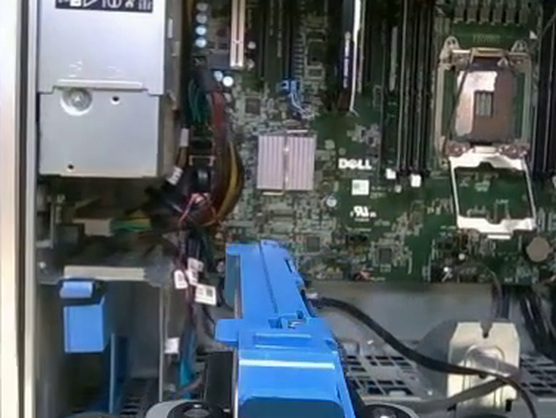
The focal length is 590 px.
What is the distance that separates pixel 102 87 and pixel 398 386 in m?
0.291

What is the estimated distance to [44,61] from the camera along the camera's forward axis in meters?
0.298

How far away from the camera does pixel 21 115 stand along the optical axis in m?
0.299

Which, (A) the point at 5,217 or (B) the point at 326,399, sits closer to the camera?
(B) the point at 326,399

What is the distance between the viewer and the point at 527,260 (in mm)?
500

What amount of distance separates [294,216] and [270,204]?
0.021 meters

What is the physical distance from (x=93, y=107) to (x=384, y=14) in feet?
0.860

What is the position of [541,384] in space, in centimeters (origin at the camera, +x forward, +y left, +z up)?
(45.5, -19.6, -13.1)

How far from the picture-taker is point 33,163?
30.0cm

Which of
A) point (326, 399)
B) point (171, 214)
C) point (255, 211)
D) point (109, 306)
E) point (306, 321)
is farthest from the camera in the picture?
point (255, 211)

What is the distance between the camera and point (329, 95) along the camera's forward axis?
46.7 centimetres

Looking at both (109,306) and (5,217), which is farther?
(109,306)

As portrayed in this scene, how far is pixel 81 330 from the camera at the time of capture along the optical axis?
32.1 cm

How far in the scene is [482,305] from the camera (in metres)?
0.512

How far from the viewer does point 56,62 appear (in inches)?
11.78

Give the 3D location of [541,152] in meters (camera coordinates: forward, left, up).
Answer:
(0.490, -0.212, 0.046)

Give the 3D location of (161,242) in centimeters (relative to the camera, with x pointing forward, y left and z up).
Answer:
(40.6, 8.2, -2.4)

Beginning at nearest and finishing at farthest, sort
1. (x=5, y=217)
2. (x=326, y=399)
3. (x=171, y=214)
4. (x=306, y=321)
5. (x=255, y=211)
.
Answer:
(x=326, y=399) < (x=306, y=321) < (x=5, y=217) < (x=171, y=214) < (x=255, y=211)

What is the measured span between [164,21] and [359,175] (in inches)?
8.86

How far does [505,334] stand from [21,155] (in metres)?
0.330

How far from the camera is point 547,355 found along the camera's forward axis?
1.717 ft

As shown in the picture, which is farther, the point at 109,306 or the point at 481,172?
the point at 481,172

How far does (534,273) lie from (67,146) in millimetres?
390
